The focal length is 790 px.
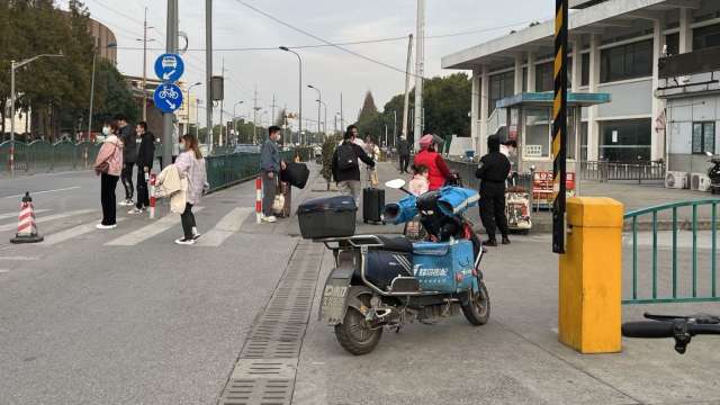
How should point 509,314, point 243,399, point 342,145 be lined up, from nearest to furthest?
1. point 243,399
2. point 509,314
3. point 342,145

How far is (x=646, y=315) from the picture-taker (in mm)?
3135

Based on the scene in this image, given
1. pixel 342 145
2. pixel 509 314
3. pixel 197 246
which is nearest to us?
pixel 509 314

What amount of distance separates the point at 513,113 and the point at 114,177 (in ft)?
29.5

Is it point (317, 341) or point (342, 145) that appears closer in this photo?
point (317, 341)

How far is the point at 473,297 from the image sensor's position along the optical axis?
6.85m

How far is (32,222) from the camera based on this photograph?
11.8 meters

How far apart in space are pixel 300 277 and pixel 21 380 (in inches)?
179

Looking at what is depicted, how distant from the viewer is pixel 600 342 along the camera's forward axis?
19.4ft

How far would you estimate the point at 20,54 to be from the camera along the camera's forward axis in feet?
177

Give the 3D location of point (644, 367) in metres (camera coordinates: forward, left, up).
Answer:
(5.55, -2.00, -1.16)

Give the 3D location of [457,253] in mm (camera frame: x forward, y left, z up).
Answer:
(6543, -806, -424)

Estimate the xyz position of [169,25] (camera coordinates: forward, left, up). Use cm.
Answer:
(1738, 419, 390)

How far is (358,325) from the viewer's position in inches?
232

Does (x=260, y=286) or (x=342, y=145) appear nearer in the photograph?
(x=260, y=286)

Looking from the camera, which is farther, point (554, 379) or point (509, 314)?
point (509, 314)

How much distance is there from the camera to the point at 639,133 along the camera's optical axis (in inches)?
1688

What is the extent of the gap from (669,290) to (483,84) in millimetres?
61092

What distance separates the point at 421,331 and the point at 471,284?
593mm

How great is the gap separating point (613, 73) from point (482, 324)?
4236 centimetres

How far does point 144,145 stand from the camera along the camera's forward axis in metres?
16.1

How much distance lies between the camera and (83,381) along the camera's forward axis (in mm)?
5145

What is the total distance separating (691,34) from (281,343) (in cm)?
3697
